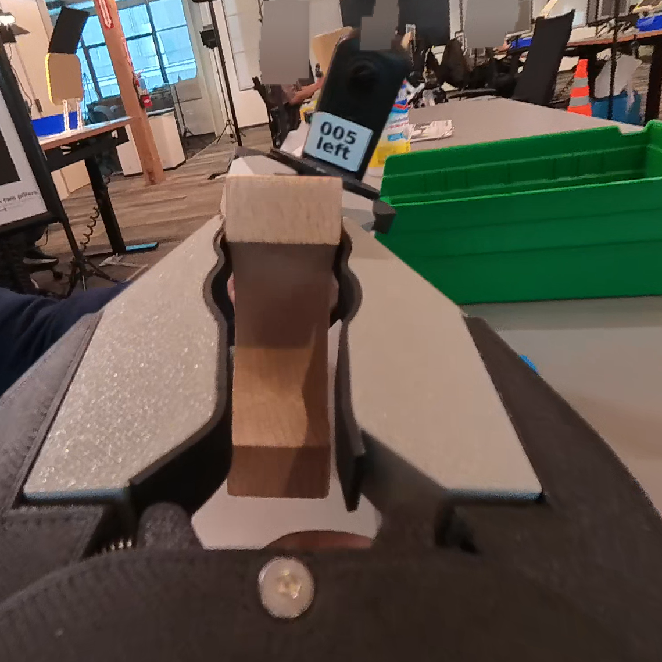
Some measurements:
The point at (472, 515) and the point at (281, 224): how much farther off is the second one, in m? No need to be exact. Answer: 0.05 m
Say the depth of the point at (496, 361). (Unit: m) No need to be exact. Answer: 0.09 m
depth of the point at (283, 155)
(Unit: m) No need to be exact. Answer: 0.26 m
